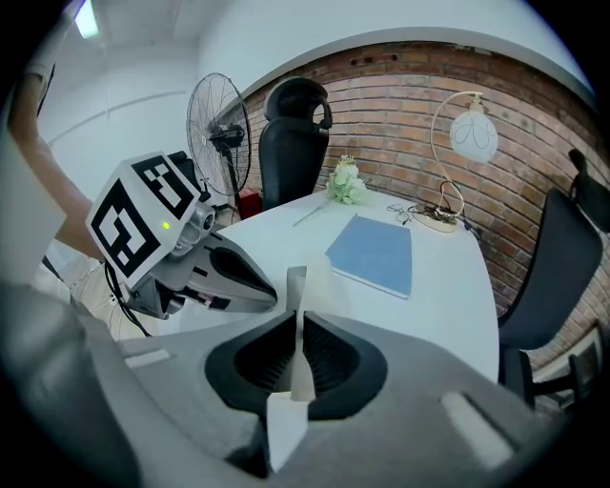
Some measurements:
| pixel 211,193 minus pixel 204,234 depth | 213.2 centimeters. |
| pixel 358,308 vs pixel 286,270 closest | Pixel 358,308. |
| extra depth of pixel 369,172 over pixel 423,335 | 49.5 centimeters. |
| pixel 212,321 camera depth | 16.2 centimeters. |
